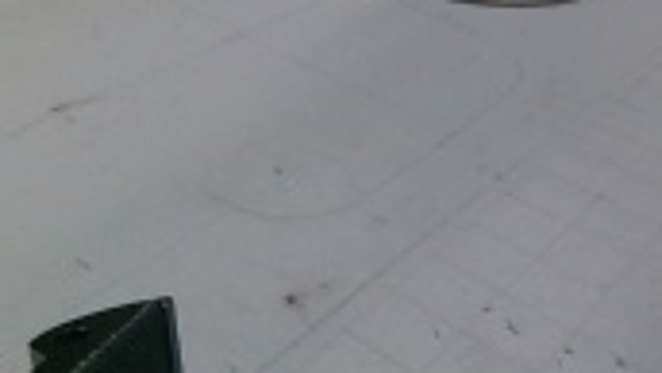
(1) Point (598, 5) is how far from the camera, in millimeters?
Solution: Its depth is about 384 mm.
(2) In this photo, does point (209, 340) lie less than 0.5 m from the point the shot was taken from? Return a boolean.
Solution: True
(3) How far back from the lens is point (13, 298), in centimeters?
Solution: It's 23 cm away.
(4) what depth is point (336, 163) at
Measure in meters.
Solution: The camera is 0.28 m from point (336, 163).
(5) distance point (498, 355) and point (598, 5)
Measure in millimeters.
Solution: I'd say 230 mm.
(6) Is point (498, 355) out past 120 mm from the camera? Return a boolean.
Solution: True
